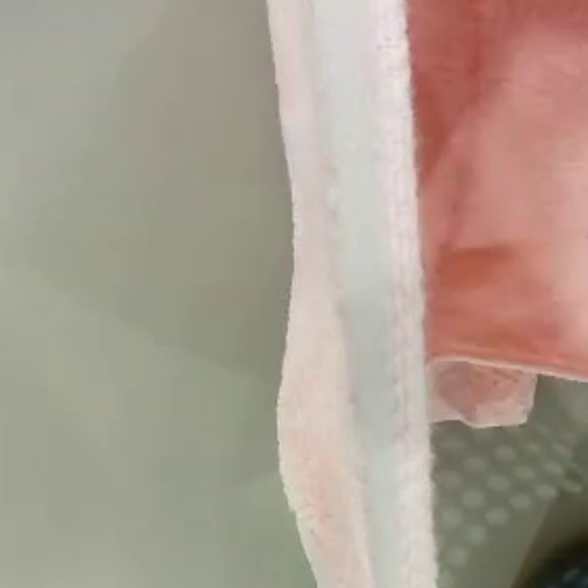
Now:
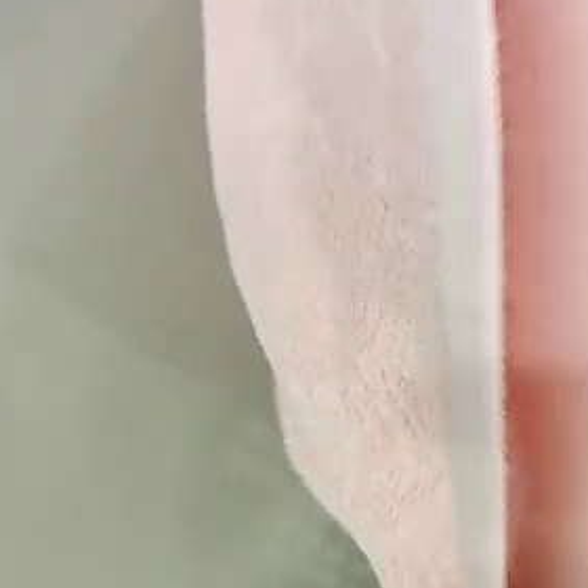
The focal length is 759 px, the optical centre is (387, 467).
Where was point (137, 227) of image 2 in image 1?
[173, 196]
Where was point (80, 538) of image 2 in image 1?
[114, 528]
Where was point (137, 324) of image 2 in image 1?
[173, 300]
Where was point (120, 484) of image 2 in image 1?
[156, 471]
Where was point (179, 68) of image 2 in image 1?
[217, 23]
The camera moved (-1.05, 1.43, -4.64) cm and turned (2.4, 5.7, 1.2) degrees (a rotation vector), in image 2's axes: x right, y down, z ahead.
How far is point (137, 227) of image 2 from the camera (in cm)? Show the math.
Same point in image 1: (173, 196)
Lens distortion: too large to triangulate
Depth by eye ≈ 46.7 cm
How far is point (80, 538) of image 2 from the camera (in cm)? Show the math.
Same point in image 1: (114, 528)
Lens distortion: too large to triangulate
Depth by eye ≈ 50.4 cm
